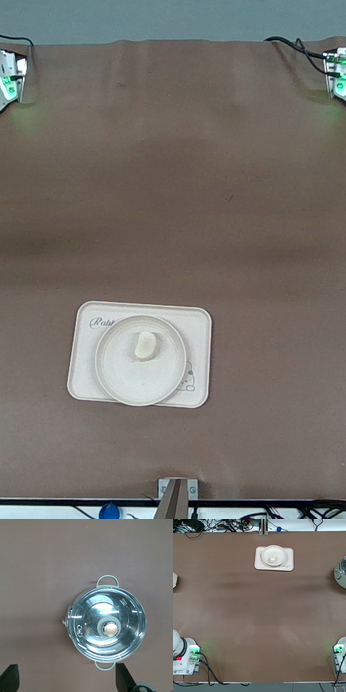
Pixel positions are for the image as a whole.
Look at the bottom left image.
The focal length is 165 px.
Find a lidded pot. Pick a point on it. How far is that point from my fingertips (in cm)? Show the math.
Where the fingertips would meet: pixel (67, 666), depth ≈ 16.4 cm
Lidded pot: pixel (107, 626), depth ≈ 45.9 cm
Forward = object depth − fingertip depth = 45.9 − 16.4 = 29.5 cm
Right of the fingertips ≈ 9.4 cm
Down from the fingertips ≈ -0.3 cm
Total distance = √(forward² + right² + down²) = √(29.5² + 9.4² + (-0.3)²) = 31.0 cm
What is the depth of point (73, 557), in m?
0.62
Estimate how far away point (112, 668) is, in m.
0.66
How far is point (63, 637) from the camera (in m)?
0.65
